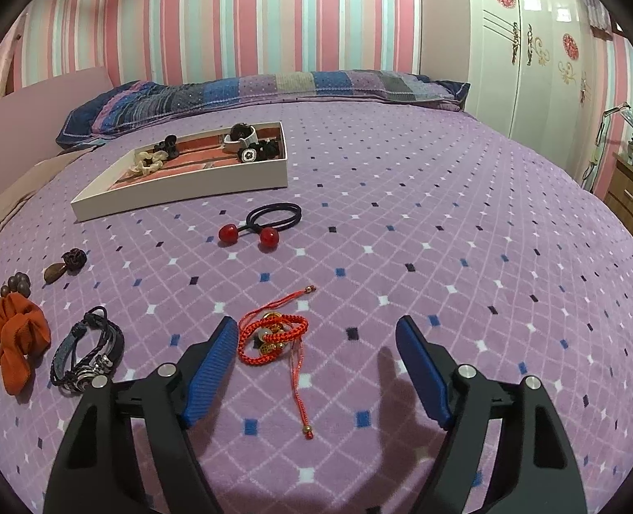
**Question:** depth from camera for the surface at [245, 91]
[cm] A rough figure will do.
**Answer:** 89 cm

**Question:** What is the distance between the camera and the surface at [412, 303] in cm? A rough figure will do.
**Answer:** 16 cm

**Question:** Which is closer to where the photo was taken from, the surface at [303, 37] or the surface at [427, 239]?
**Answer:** The surface at [427, 239]

